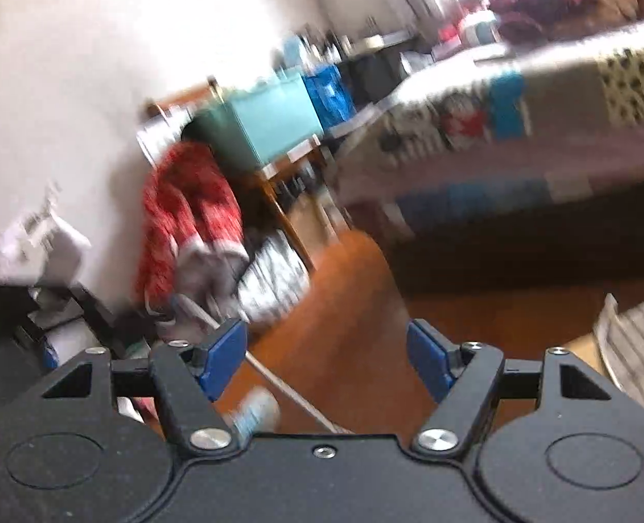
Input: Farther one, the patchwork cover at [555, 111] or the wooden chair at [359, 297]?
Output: the wooden chair
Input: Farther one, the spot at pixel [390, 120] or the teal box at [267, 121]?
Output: the teal box at [267, 121]
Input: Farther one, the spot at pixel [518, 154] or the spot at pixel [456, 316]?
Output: the spot at pixel [456, 316]
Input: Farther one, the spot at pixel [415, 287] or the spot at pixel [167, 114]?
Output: the spot at pixel [167, 114]
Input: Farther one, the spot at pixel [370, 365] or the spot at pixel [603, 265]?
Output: the spot at pixel [370, 365]
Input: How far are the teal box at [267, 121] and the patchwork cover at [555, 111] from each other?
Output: around 1.074 m
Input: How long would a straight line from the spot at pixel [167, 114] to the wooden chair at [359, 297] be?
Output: around 1.177 m
